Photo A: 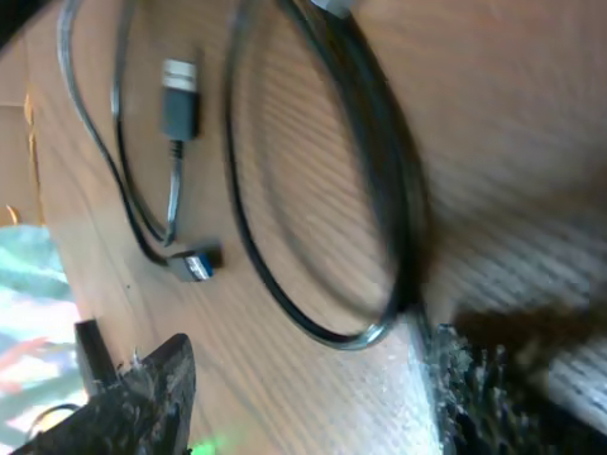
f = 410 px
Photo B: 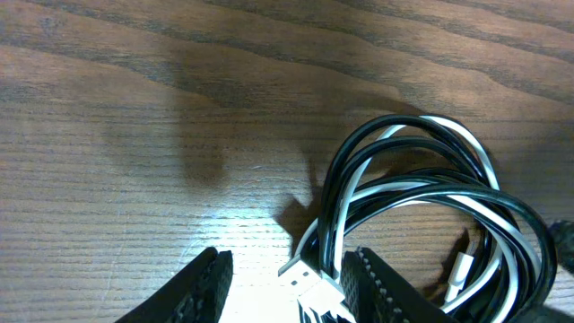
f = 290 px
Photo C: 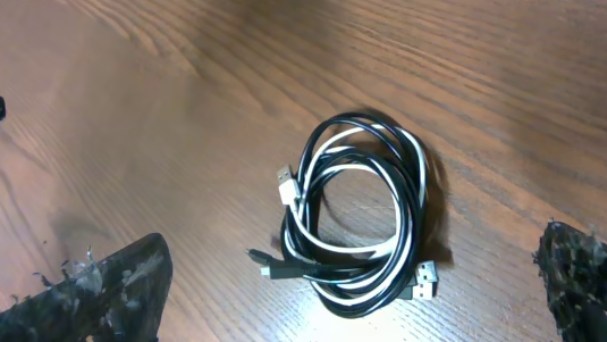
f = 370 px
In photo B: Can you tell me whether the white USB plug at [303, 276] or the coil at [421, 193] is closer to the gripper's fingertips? the white USB plug
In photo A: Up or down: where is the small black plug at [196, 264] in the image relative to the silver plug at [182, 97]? down
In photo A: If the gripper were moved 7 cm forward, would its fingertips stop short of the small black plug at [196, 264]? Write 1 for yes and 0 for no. 1
